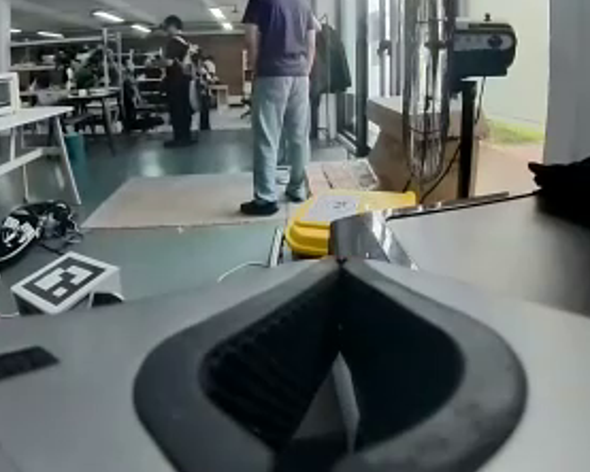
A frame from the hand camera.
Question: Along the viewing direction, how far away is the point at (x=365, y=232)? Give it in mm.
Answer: 301 mm

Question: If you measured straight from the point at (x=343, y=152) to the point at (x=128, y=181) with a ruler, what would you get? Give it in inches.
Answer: 91.6 in

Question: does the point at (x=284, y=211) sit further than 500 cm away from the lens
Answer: No

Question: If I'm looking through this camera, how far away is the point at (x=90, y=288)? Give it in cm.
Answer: 24.5 cm

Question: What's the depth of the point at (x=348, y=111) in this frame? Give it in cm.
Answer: 409.7 cm

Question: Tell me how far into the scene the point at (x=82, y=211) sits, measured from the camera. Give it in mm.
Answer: 2371 mm

